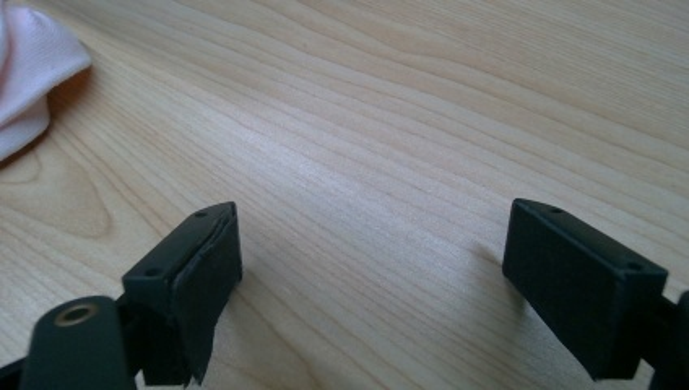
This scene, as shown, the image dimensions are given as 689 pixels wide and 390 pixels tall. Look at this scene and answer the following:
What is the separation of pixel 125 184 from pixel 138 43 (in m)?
0.073

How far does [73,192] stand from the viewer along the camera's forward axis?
116 millimetres

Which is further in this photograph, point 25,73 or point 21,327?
point 25,73

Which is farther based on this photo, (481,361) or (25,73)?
(25,73)

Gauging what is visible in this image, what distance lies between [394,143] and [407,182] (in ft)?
0.054

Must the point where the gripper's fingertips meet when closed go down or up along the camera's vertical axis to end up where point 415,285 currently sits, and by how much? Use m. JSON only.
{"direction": "down", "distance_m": 0.020}

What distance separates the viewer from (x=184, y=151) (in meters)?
0.125

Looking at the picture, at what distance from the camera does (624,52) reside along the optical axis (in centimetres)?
14.9

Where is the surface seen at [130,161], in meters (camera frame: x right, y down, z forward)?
(-0.074, -0.012, 0.123)

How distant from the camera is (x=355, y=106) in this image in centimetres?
13.5

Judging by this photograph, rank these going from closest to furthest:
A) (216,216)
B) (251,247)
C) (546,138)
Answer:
(216,216), (251,247), (546,138)

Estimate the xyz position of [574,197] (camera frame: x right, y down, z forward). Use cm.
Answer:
(7.6, 0.1, 11.6)

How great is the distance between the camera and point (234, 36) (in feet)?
0.508

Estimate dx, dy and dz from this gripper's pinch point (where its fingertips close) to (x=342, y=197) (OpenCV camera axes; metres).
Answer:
(-0.009, -0.006, 0.003)

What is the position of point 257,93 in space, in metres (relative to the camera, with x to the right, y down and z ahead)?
(-0.034, -0.040, 0.138)

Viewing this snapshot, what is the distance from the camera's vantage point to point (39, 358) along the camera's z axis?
0.047m

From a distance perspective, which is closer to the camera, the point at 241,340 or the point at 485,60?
the point at 241,340

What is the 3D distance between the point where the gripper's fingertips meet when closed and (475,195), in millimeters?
35

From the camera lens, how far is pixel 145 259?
63 millimetres

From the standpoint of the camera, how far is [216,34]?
15.5cm

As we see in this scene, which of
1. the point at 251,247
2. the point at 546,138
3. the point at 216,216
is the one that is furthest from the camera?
the point at 546,138

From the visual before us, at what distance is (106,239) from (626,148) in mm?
178

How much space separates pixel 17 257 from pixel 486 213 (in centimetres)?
14.5

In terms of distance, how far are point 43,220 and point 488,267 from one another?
0.140m

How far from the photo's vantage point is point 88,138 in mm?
127

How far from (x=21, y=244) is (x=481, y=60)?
0.176m

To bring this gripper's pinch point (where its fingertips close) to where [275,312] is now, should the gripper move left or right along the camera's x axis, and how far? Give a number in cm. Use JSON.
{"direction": "left", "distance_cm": 2.8}
